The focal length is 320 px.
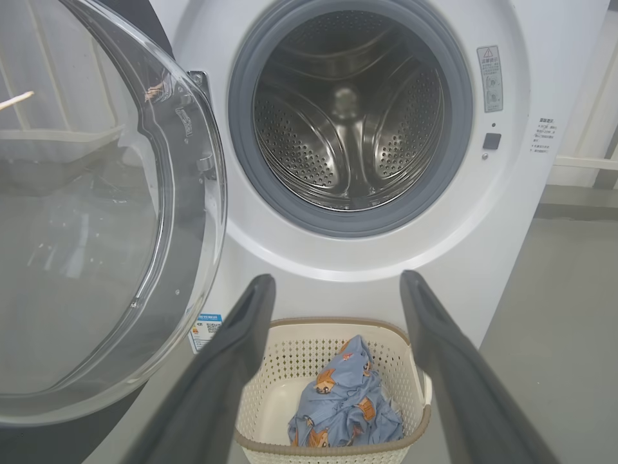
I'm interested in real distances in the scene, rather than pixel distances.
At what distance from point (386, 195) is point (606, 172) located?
149.7 centimetres

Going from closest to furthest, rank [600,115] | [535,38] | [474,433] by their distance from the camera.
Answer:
[474,433]
[535,38]
[600,115]

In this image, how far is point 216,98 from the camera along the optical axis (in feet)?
1.33

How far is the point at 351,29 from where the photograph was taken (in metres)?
0.36

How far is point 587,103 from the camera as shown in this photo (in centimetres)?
106.9

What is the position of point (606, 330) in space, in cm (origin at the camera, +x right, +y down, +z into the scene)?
(71.1, 24.0, 67.1)

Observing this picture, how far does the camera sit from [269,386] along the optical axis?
57.5cm

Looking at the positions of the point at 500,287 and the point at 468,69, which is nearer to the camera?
the point at 468,69

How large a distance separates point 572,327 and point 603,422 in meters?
0.25

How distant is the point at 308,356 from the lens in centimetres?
58.2

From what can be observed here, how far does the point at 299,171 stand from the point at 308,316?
256 mm

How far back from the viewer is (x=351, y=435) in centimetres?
44.5

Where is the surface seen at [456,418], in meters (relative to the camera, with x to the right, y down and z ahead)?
(0.030, 0.039, 0.063)

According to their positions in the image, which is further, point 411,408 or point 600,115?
point 600,115

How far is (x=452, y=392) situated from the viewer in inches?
2.59

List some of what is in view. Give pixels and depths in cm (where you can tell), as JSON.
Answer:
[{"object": "open door", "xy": [62, 212]}, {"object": "basket", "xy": [295, 360], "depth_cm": 58.6}]

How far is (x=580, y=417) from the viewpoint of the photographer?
50.6 centimetres

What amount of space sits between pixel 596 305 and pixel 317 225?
0.82m
